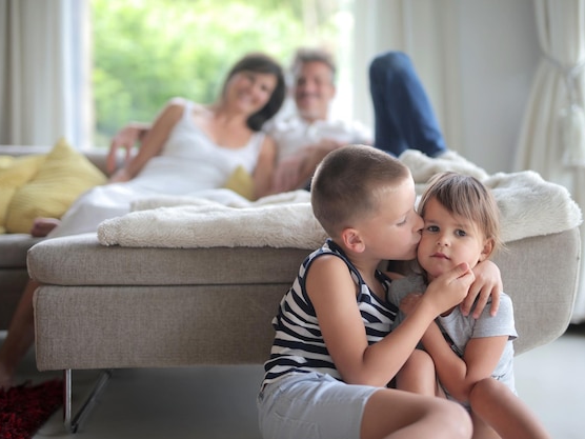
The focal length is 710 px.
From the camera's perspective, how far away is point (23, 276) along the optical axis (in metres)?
2.17

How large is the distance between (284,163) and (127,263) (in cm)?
122

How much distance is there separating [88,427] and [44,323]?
0.30 metres

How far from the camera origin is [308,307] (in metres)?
1.33

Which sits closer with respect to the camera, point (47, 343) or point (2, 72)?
point (47, 343)

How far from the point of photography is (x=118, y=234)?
5.23 feet

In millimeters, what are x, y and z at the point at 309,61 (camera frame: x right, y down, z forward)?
(74, -672, 3005)

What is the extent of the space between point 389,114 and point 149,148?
1024mm

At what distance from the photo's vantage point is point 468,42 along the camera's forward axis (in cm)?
331

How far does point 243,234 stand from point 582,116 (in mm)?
1642

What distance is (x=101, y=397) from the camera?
1.93 m

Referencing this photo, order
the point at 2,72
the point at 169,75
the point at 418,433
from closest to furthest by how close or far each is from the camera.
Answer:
the point at 418,433
the point at 2,72
the point at 169,75

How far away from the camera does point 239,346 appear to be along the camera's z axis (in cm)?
161

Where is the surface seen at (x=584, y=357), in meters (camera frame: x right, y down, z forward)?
(0.97, 0.46, 2.33)

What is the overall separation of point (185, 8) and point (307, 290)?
6.05m

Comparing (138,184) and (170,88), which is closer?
(138,184)

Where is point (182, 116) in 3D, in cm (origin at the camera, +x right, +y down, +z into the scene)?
(-46, -43, 298)

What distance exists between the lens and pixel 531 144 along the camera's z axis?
9.60 ft

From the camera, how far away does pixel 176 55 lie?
718 cm

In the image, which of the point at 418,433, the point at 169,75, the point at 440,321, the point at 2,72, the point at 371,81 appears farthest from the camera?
the point at 169,75

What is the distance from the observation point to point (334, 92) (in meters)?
3.04

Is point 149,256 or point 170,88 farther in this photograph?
point 170,88

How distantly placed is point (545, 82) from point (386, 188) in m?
1.87
